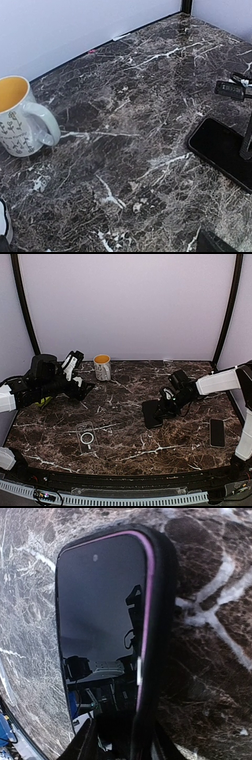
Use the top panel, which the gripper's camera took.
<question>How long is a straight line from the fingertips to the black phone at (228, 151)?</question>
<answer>about 13.4 inches</answer>
